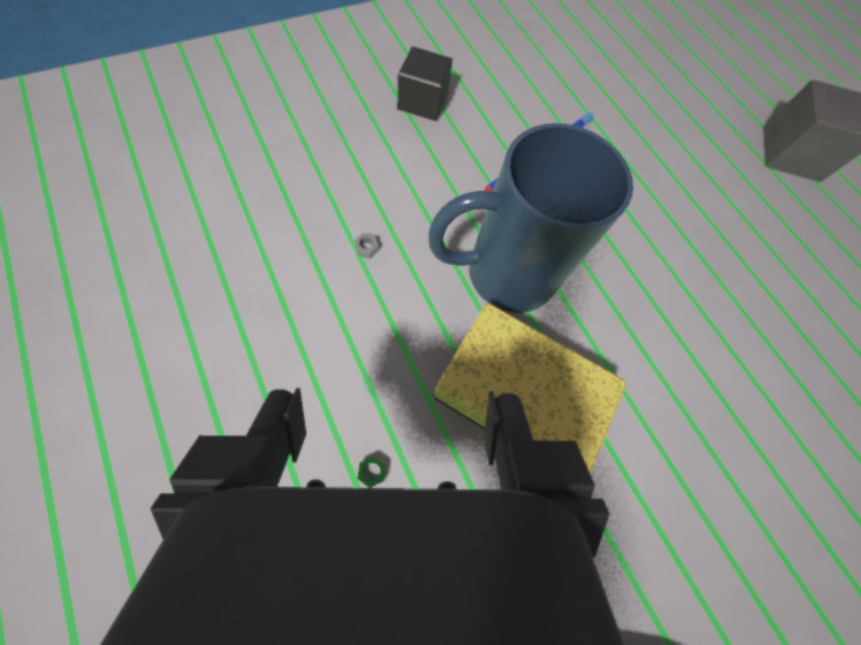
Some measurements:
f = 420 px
From the wrist cam's viewpoint, getting the tool on the mug means going up.
In the end effector's own frame, reaching the block at (814, 132) takes a move of 13.2 inches right, 3.3 inches up and 9.9 inches forward.
The nut at (362, 468) sits 4.3 inches from the gripper's fingertips.
From the fingertips, the distance to the nut at (362, 241) comes to 7.3 inches.
To land the fingertips on the block at (424, 83), translate the gripper 0.4 inches right, 4.7 inches up and 10.5 inches forward.
In image space, the end effector points at the spot at pixel (141, 131) after moving up.
The picture puts the mug at a depth of 9.1 inches.
The gripper's remaining advance to be level with the sponge at (537, 376) is 3.3 inches.
